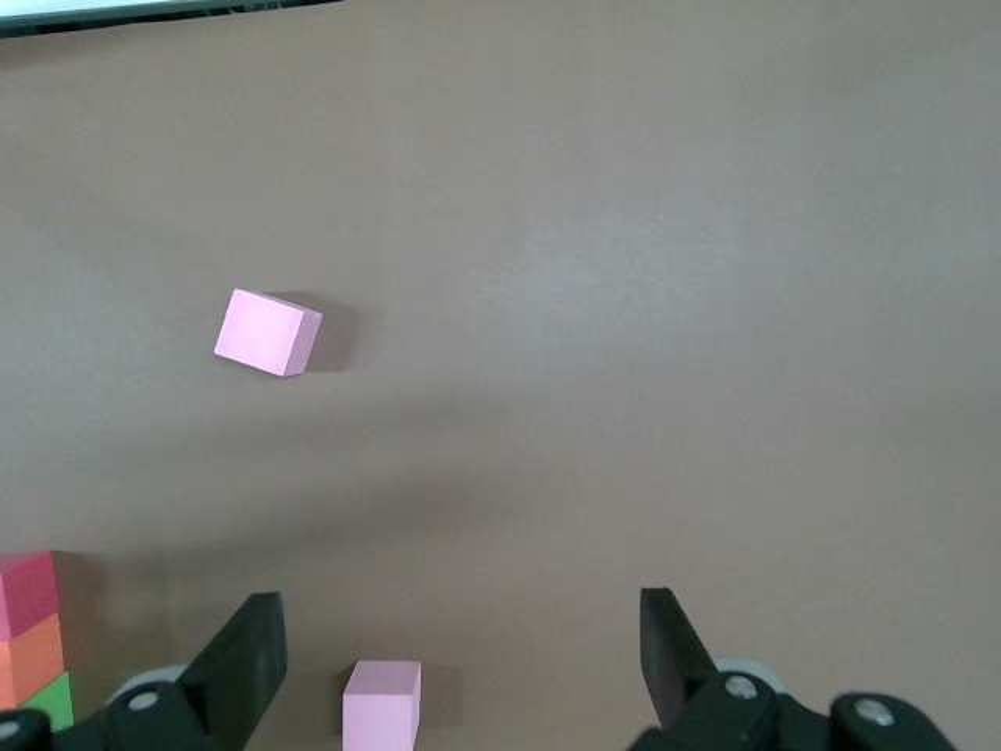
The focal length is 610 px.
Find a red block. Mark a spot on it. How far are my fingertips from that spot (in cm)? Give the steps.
Where the fingertips would meet: pixel (464, 598), depth ≈ 16.4 cm
Red block: pixel (28, 595), depth ≈ 55.4 cm
Ahead = object depth - fingertip depth = 55.4 - 16.4 = 39.0 cm
Right of the fingertips ≈ -42.8 cm
Down from the fingertips ≈ 14.1 cm
Total distance = sqrt(ahead^2 + right^2 + down^2) = sqrt(39.0^2 + (-42.8)^2 + 14.1^2) = 59.6 cm
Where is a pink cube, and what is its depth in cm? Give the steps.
Position in the image: (269, 332)
Edge pixels: (225, 319), (311, 348)
Span in pixels = sqrt((311 - 225)^2 + (348 - 319)^2) = 91 px
Real span ≈ 7.6 cm
Depth = focal length * real span / span in pixels = 610 * 7.6 / 91 = 50.9 cm
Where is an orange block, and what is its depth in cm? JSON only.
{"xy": [33, 656], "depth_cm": 55.2}
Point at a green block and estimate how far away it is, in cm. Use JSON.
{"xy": [50, 697], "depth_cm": 57.0}
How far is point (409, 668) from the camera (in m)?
0.585
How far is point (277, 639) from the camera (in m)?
0.146
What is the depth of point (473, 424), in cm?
57.9
